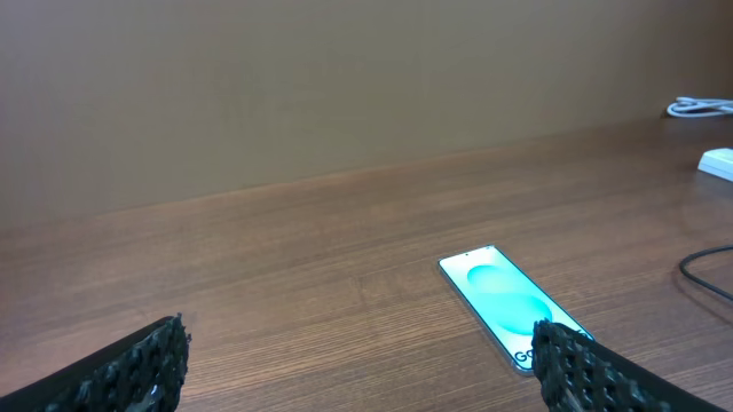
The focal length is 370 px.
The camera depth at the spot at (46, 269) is 45.2 cm.
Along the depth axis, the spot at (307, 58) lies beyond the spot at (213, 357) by 22.6 cm.
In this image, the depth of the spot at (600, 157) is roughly 60.8 cm.
